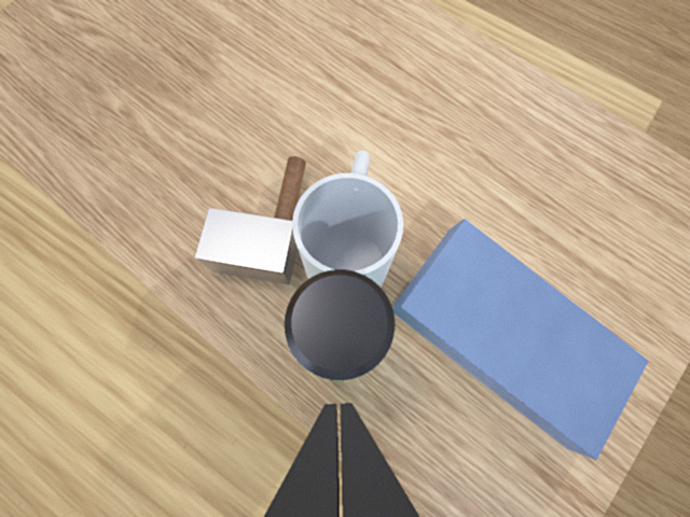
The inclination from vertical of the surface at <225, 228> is 90°.
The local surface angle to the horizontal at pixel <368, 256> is 0°.
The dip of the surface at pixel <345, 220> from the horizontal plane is 90°.
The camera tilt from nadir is 17°.
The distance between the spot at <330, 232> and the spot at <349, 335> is 16 centimeters.
